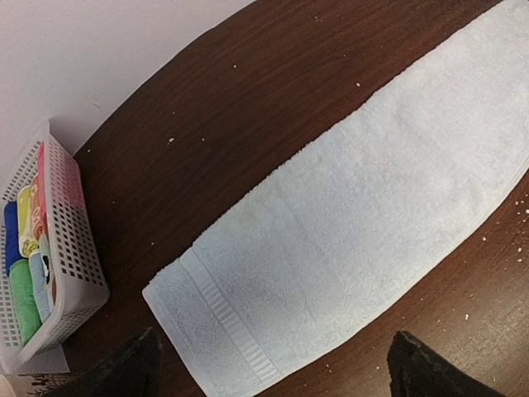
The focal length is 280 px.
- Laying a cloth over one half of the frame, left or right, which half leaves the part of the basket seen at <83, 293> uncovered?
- right
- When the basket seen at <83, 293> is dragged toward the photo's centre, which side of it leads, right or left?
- right
